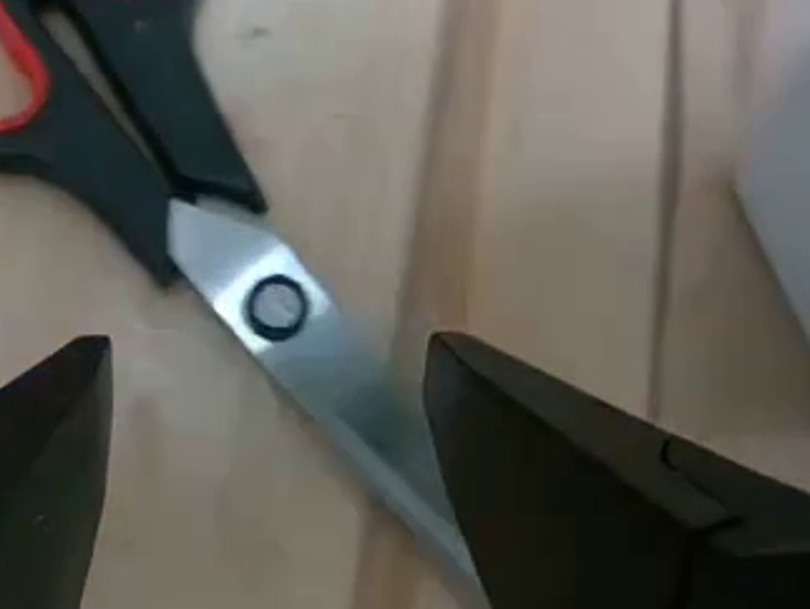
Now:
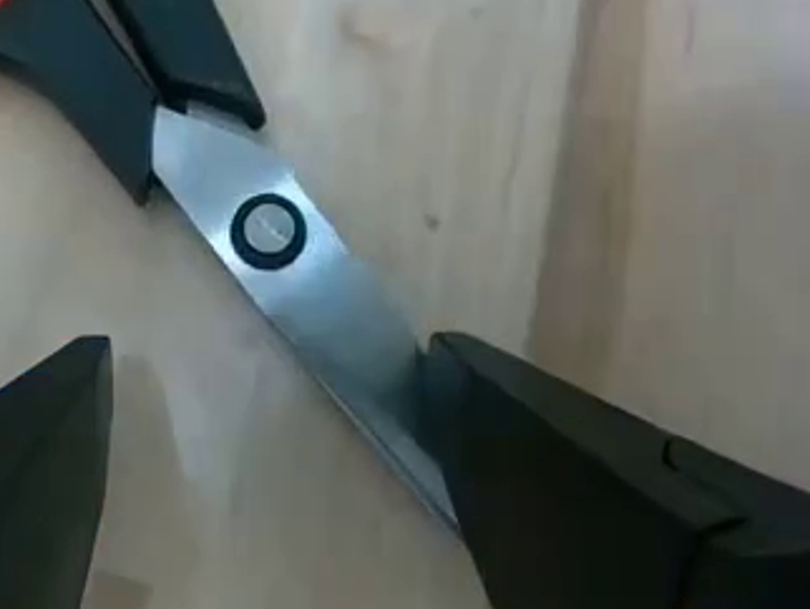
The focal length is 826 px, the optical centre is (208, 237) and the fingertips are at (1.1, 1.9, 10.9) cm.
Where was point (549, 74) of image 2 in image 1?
[402, 169]
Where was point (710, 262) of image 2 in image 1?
[533, 331]
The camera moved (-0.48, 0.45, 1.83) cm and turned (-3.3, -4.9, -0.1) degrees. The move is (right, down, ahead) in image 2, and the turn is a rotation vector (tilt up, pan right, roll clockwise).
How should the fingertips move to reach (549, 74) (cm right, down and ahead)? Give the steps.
Same point in image 1: (402, 169)
Lens distortion: small
Corrected for the turn = (402, 169) rotated by (3.3, 4.9, 0.1) degrees = (480, 119)
Disparity in x = 480 - 549 = -69 px
Pixels from centre = 480 - 208 = 272 px
Depth = (focal length * move right - pixels from centre * move ahead) / disparity = (826 * (-0.48) - 272 * 1.83) / (-69) = (-396.48 - 497.76) / (-69) = -894.24 / (-69) = 13.0 cm
Right of the camera = (x - centre x) * depth / focal length = (549 - 208) * 13.0 / 826 = 5.4 cm
Down from the camera = (y - centre y) * depth / focal length = (74 - 237) * 13.0 / 826 = -2.6 cm
Offset = (right, down, depth) - fingertips = (5.4, -2.6, 13.0) - (1.1, 1.9, 10.9) = (4.3, -4.5, 2.1) cm
If I closed now, would that point be between the fingertips? no
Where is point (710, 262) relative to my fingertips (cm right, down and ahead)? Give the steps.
Same point in image 1: (533, 331)
Lens distortion: small
Corrected for the turn = (533, 331) rotated by (3.3, 4.9, 0.1) degrees = (616, 286)
Disparity in x = 616 - 710 = -94 px
Pixels from centre = 616 - 208 = 408 px
Depth = (focal length * move right - pixels from centre * move ahead) / disparity = (826 * (-0.48) - 408 * 1.83) / (-94) = (-396.48 - 746.64) / (-94) = -1143.12 / (-94) = 12.2 cm
Right of the camera = (x - centre x) * depth / focal length = (710 - 208) * 12.2 / 826 = 7.4 cm
Down from the camera = (y - centre y) * depth / focal length = (262 - 237) * 12.2 / 826 = 0.4 cm
Offset = (right, down, depth) - fingertips = (7.4, 0.4, 12.2) - (1.1, 1.9, 10.9) = (6.3, -1.5, 1.3) cm
If I closed now, would that point be between the fingertips? no
